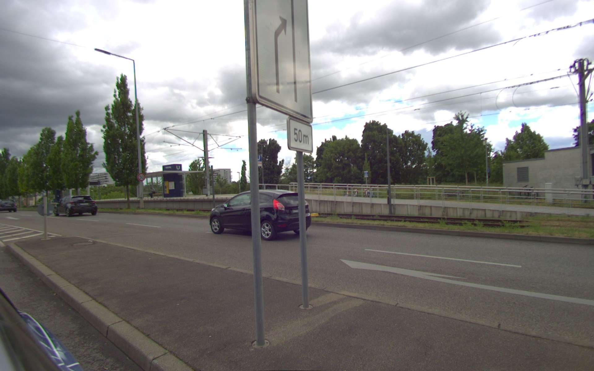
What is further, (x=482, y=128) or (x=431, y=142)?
(x=431, y=142)

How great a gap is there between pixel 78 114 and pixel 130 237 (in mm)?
28999

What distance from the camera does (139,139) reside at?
23.2m

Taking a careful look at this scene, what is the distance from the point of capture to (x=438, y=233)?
31.0 ft

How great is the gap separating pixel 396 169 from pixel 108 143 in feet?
112

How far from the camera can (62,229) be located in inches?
523

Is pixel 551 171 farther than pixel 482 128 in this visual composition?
No

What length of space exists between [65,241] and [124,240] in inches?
58.2

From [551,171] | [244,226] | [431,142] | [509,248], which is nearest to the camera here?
[509,248]

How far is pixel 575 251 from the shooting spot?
262 inches

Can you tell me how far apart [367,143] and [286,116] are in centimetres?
4210

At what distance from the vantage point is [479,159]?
91.7ft

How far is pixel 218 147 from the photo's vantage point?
104 ft

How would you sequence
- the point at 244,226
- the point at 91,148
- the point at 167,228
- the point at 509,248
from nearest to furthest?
the point at 509,248 < the point at 244,226 < the point at 167,228 < the point at 91,148

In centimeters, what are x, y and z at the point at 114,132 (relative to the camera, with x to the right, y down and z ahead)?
(-1390, -398, 2411)

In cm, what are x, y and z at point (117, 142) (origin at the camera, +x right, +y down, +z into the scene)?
(-1372, -315, 2418)

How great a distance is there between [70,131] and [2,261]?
29.9 meters

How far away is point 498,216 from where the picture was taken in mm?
14158

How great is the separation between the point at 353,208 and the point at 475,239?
10.2m

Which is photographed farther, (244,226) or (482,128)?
(482,128)

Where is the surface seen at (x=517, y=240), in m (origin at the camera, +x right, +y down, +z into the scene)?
(5.92, 1.42, 8.10)

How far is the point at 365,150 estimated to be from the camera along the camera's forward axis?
1724 inches

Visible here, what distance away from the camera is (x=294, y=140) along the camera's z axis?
320 cm
